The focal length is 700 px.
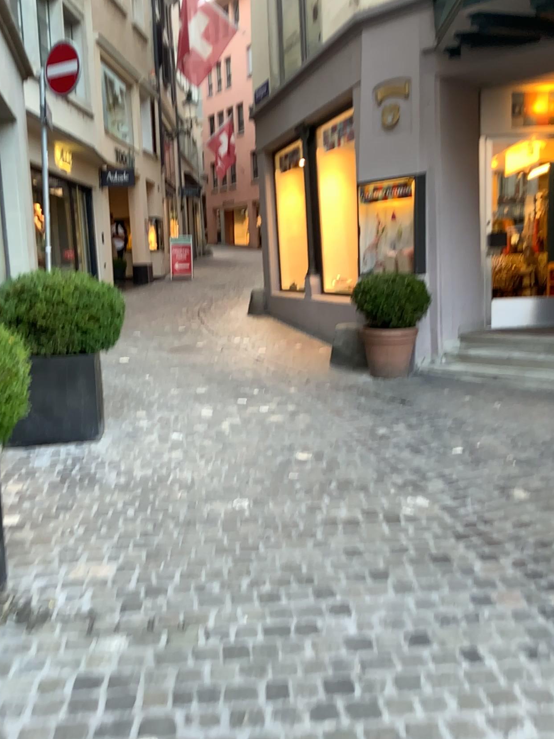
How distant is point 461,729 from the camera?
6.27 feet

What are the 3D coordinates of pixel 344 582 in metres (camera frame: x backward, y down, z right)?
(-2.71, 0.82, 0.26)

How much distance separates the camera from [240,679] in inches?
83.2

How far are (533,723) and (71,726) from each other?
1.25m

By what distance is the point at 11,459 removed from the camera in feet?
14.0

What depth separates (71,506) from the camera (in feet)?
11.4

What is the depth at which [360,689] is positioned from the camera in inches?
81.6

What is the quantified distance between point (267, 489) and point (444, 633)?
149 cm

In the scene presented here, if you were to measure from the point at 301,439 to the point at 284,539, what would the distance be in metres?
1.55

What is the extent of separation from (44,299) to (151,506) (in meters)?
1.79

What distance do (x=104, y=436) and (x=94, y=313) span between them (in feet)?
2.74

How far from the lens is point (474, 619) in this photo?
2466mm

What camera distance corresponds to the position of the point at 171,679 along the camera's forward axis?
211cm

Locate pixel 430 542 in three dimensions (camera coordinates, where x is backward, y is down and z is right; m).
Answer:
(-3.07, 0.75, 0.67)

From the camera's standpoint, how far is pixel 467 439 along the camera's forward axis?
15.0ft

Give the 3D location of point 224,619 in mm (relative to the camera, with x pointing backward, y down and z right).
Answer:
(-2444, 862, -182)

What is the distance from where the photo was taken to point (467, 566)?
2.86 meters
